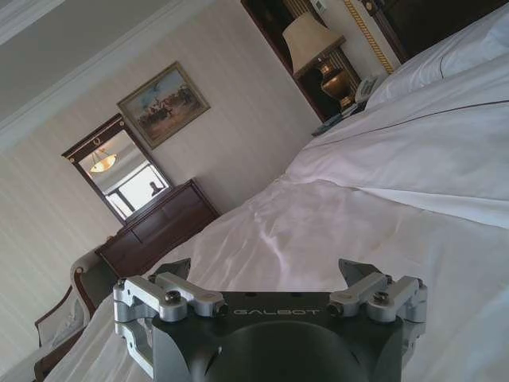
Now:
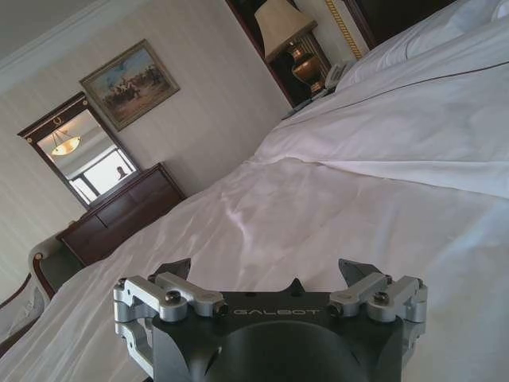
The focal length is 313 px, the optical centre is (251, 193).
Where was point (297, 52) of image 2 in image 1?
[326, 68]
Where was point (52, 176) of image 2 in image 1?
[91, 192]
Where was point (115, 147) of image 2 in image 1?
[148, 163]
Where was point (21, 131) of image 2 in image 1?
[65, 152]
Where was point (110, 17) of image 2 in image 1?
[145, 42]
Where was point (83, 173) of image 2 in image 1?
[118, 188]
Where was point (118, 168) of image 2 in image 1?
[151, 183]
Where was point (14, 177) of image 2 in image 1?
[58, 195]
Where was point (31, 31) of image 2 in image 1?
[75, 60]
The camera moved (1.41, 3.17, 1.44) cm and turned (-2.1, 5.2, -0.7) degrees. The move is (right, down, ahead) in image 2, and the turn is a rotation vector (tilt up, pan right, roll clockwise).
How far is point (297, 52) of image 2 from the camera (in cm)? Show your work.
Same point in image 1: (326, 68)
Lens distortion: small
Without the rotation = (326, 68) rotated by (2.1, -5.2, 0.7) degrees = (299, 58)
Disparity in y = 58 - 52 = 6 px, too small to triangulate
Depth by eye ≈ 222.6 cm
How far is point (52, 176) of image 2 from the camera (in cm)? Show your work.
Same point in image 1: (91, 192)
Lens distortion: small
Without the rotation = (91, 192) rotated by (2.1, -5.2, 0.7) degrees = (53, 178)
Disparity in y = 178 - 176 = 2 px, too small to triangulate
Depth by eye ≈ 312.4 cm
